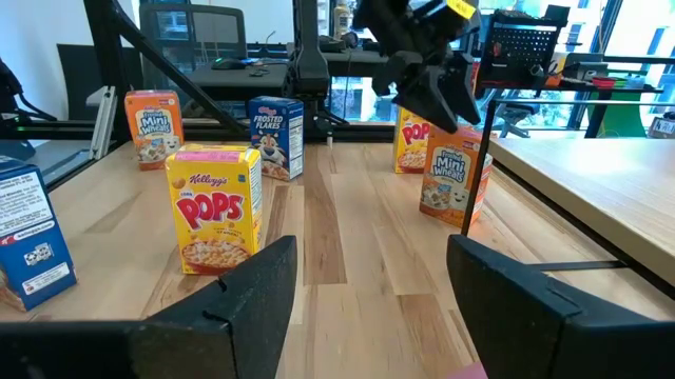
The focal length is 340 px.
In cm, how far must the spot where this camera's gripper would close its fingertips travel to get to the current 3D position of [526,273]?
4.5

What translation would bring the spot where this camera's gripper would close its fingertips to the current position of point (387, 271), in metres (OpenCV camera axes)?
(0.035, 0.067, 0.252)

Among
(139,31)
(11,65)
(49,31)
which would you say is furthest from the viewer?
(49,31)

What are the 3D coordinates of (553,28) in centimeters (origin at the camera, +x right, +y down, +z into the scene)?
(133.7, -103.2, 216.8)

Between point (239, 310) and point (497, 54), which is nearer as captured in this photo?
point (239, 310)

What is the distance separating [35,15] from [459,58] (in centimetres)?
392.5

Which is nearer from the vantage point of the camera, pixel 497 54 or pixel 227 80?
pixel 227 80

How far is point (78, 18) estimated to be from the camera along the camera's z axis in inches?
123.62

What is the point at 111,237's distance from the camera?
0.393 meters

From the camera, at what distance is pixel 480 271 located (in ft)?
0.272

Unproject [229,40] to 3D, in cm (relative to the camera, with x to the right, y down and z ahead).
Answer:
(-56.3, -73.3, 166.8)

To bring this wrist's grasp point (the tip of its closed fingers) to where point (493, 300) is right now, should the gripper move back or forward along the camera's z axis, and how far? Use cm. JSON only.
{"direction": "back", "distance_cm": 3.1}

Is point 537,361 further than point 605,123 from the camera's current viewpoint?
No

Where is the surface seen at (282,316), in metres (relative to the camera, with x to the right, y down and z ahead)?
(-0.016, 0.033, 0.088)

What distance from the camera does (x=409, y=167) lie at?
0.604 meters

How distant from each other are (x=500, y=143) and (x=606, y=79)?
2560mm

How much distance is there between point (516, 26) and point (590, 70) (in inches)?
32.57

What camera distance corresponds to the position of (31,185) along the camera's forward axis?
0.268 m

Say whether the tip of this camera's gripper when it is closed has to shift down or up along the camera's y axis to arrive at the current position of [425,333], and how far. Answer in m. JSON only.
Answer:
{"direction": "down", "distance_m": 0.103}

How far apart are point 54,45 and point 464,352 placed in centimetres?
412.5

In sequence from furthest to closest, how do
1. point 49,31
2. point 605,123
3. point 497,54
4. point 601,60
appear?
point 605,123 → point 49,31 → point 601,60 → point 497,54

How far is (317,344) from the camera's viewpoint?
27.4 centimetres

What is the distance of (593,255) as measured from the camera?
401mm

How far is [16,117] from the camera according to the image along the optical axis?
0.710m

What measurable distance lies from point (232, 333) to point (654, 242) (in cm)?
46.3

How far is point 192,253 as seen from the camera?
330 mm

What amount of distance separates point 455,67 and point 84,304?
0.483 metres
